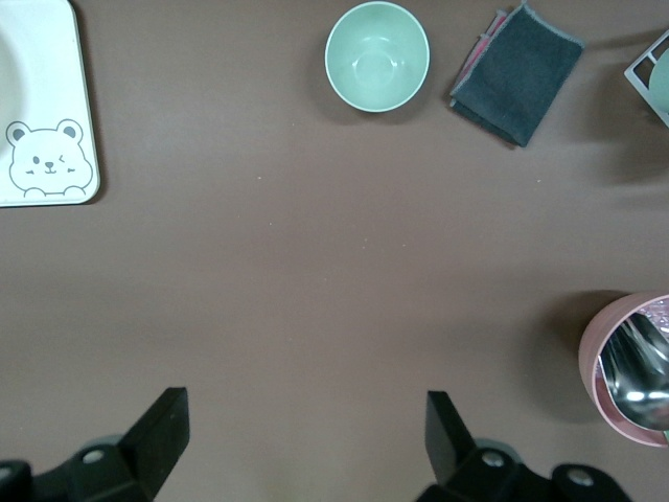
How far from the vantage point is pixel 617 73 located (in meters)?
0.502

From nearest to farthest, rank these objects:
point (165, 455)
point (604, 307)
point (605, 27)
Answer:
point (165, 455) < point (605, 27) < point (604, 307)

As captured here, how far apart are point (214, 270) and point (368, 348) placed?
244 millimetres

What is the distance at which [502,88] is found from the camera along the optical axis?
48.9 cm

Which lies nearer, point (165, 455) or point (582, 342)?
point (165, 455)

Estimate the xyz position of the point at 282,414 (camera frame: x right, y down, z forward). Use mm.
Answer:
(-81, 243, 604)

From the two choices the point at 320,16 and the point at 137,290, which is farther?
the point at 137,290

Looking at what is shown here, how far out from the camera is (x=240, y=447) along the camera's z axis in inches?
24.29

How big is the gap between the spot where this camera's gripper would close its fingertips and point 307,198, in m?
0.403

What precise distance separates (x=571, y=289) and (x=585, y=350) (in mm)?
87

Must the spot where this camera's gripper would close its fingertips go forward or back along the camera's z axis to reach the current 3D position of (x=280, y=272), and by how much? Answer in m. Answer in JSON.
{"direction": "forward", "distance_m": 0.400}

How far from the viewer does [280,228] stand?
552 mm

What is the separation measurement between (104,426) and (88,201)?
13.59 inches

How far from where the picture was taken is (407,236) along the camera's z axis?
54.8cm

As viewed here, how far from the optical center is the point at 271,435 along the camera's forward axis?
611 mm

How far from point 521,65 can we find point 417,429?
0.514 meters

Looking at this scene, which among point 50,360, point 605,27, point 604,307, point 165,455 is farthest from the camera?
point 50,360

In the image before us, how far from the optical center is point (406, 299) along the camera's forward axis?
1.852 feet

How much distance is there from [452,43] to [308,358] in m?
0.461

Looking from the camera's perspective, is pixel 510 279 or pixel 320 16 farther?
pixel 510 279

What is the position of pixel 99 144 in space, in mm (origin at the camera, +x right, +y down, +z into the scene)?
(-319, -145, 540)

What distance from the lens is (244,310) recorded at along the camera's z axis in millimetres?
576

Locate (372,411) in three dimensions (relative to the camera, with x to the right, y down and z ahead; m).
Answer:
(0.053, 0.235, 0.598)

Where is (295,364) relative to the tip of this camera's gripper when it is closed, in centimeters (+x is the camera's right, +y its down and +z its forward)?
(-5.0, 10.3, 42.5)

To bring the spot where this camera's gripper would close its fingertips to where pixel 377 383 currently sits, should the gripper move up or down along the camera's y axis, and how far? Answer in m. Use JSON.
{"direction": "down", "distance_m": 0.131}

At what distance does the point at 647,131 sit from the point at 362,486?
64.0 cm

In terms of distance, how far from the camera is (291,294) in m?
0.569
